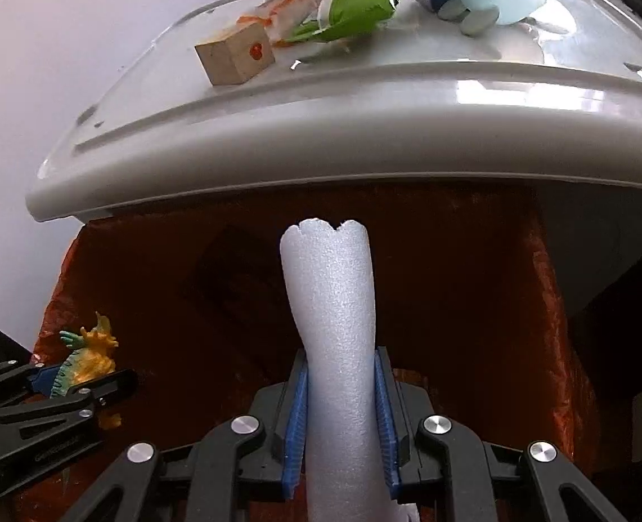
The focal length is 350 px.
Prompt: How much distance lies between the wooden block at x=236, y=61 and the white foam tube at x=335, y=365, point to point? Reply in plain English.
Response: Taking depth into account, the wooden block at x=236, y=61 and the white foam tube at x=335, y=365 are 193 mm apart.

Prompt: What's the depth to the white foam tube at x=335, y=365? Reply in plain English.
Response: The distance between the lens and the white foam tube at x=335, y=365 is 108 mm.

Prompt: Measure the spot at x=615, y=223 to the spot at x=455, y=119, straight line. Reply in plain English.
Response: The spot at x=615, y=223 and the spot at x=455, y=119 are 165 mm apart.

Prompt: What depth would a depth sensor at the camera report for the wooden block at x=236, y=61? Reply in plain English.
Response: The camera depth at the wooden block at x=236, y=61 is 194 mm.

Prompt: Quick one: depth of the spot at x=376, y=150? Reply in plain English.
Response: The range from the camera to the spot at x=376, y=150 is 139 mm.

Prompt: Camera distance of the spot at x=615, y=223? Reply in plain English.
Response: From where the picture was taken, the spot at x=615, y=223 is about 180 mm away.

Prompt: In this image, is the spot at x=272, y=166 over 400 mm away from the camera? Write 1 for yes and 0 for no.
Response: 0

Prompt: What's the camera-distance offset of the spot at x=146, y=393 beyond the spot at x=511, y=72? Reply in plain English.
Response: In this image, the spot at x=146, y=393 is behind the spot at x=511, y=72 by roughly 171 mm.

